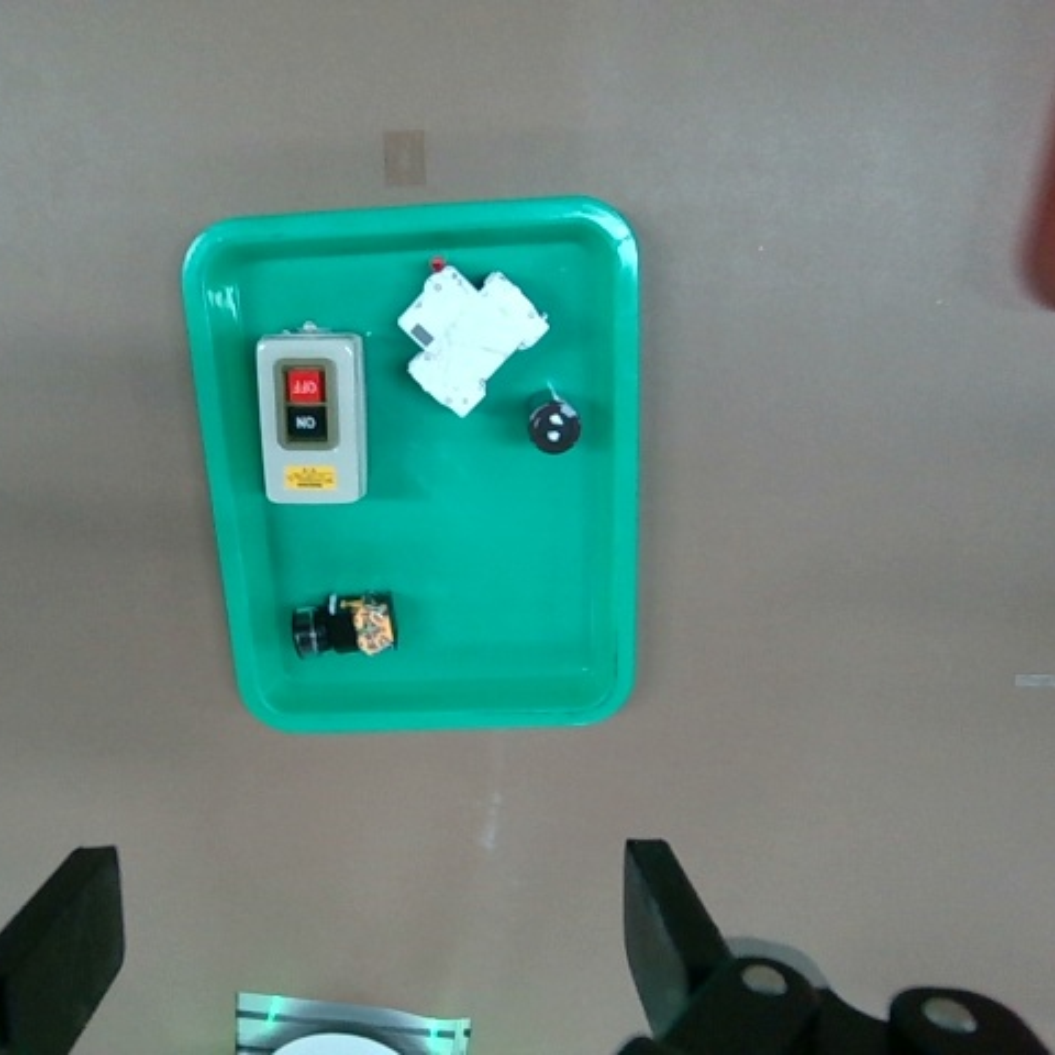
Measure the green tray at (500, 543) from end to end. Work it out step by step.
Actual span ≈ 33.0 cm
Edge pixels: (407, 208), (426, 729)
Apparent span = sqrt((426 - 407)^2 + (729 - 208)^2) = 521 px
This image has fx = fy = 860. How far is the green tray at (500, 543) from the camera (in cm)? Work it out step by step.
Distance = focal length * actual span / apparent span = 860 * 33.0 / 521 = 54.5 cm
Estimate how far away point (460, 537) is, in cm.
56.3
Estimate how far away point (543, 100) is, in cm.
48.0
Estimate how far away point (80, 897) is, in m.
0.132
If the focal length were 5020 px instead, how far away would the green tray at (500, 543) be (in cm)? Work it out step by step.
Distance = focal length * actual span / apparent span = 5020 * 33.0 / 521 = 318.0 cm
